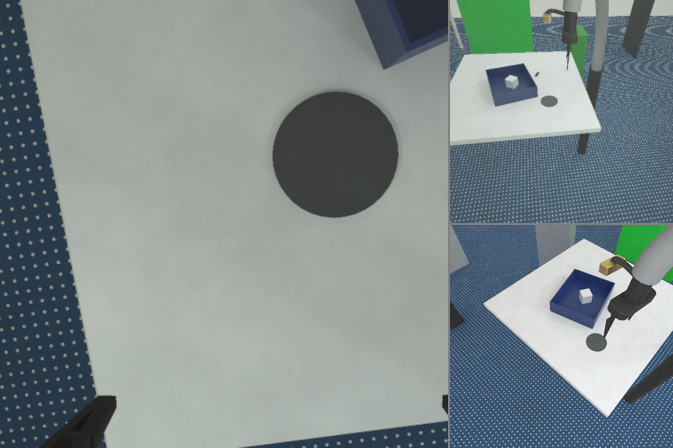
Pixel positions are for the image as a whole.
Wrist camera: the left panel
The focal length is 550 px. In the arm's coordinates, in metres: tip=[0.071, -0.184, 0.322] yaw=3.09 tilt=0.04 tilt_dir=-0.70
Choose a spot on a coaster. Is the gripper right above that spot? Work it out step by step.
Coaster: at (335, 154)
Going straight down, the gripper lands at: (271, 260)
Offset right in the picture ≈ 0.048 m
Offset up in the picture ≈ 0.080 m
Picture right, in the arm's axes = (cos(yaw), sin(yaw)) = (cos(3.09), sin(3.09)) = (-0.999, 0.052)
Picture up, in the arm's axes = (-sin(yaw), cos(yaw)) = (-0.052, -0.999)
Move = offset right · picture right + offset up · picture up = 0.048 · (-0.999, 0.052) + 0.080 · (-0.052, -0.999) = (-0.052, -0.077) m
New position = tip + move = (0.071, -0.184) + (-0.052, -0.077) = (0.019, -0.261) m
Length of the move = √((-0.052)² + (-0.077)²) = 0.093 m
Lined up (within 0.02 m)? 0.093 ≥ 0.02, so no
